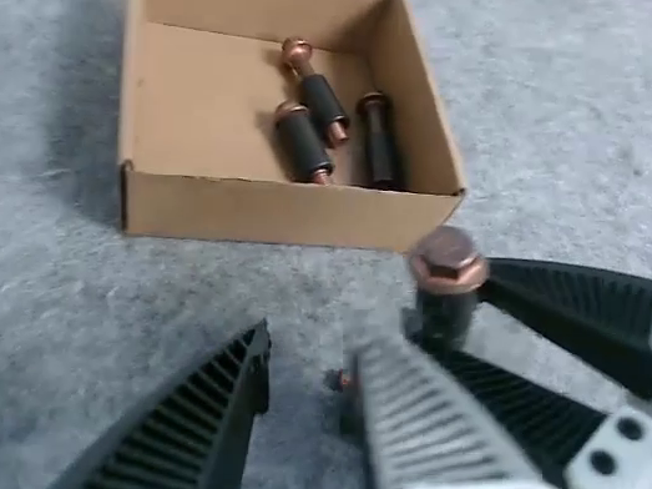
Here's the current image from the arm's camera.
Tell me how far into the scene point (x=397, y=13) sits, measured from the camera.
The camera is 0.331 m from point (x=397, y=13).
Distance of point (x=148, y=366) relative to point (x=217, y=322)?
0.034 m or so.
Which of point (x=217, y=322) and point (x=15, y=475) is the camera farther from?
Probably point (x=217, y=322).
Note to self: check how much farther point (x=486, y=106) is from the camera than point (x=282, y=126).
Roughly 0.083 m.
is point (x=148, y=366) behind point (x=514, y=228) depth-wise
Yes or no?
no
